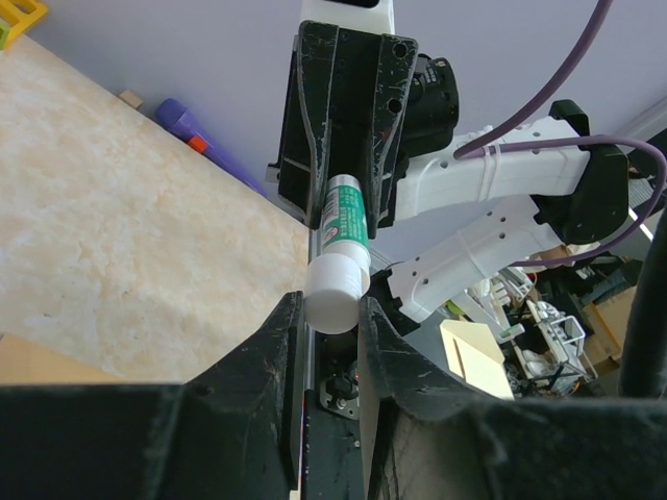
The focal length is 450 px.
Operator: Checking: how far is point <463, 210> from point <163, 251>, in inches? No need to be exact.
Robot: Estimated: 23 inches.
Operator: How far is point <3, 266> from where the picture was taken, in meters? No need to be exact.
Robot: Approximately 0.40 meters.
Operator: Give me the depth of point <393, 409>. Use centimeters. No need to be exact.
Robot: The depth is 7 centimeters.
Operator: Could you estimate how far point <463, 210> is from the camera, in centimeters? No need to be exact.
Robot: Roughly 89 centimeters from the viewpoint.
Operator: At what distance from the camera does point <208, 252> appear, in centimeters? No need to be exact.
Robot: Maybe 60 centimeters.
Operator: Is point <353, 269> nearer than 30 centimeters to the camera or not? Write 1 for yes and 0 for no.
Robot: 1
